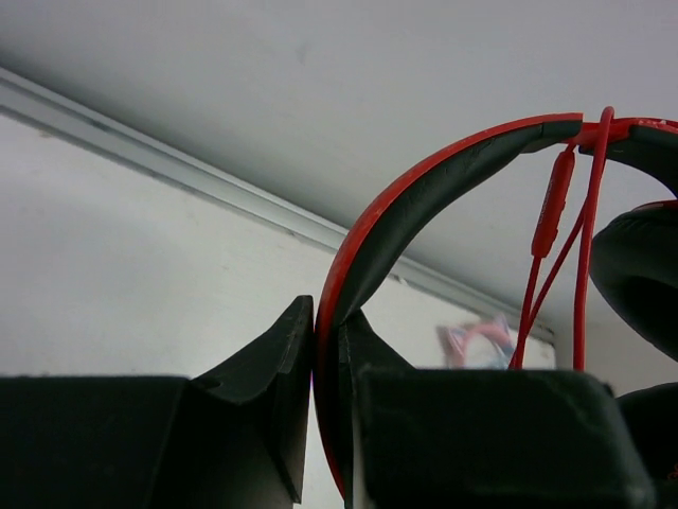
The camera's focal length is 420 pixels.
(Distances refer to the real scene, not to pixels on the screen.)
Question: Calculate the distance from pixel column 261, row 490 to pixel column 249, row 177. Roughly is fine. Reply in plain English.
Answer: A straight line from pixel column 261, row 490 to pixel column 249, row 177 would be 22 inches long.

Question: closer one? pixel column 354, row 255 / pixel column 230, row 47
Reply in plain English.
Answer: Comparing pixel column 354, row 255 and pixel column 230, row 47, the smaller distance from the camera belongs to pixel column 354, row 255.

Question: In this picture, how far from the camera is pixel column 355, row 202? Roughly is fine. Reply in plain English.
Answer: The distance from the camera to pixel column 355, row 202 is 24 inches.

Question: From the camera, how far is pixel column 261, row 490? Roughly is fine. Reply in plain English.
Answer: The depth of pixel column 261, row 490 is 3 inches.

